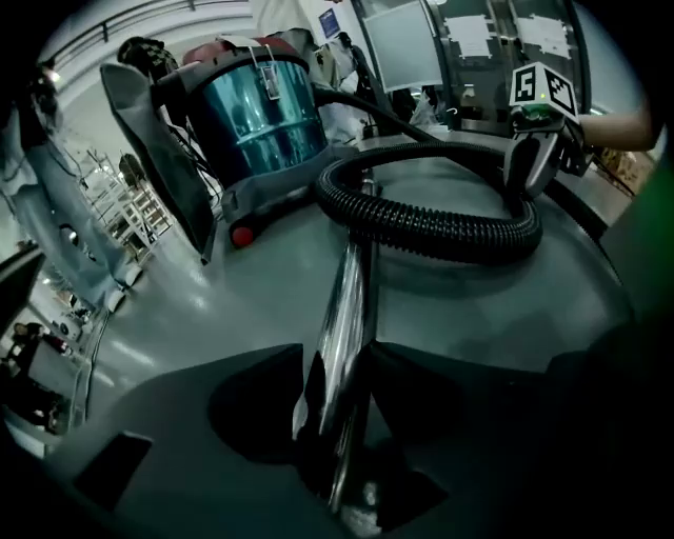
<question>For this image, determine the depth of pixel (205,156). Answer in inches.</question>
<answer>9.2</answer>
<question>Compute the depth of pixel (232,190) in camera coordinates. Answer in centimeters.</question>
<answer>24.1</answer>
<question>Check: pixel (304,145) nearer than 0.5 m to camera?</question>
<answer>yep</answer>
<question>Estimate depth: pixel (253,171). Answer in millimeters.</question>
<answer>261</answer>
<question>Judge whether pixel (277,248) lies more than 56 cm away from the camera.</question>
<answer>nope</answer>
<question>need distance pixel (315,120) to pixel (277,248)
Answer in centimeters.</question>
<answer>30.5</answer>
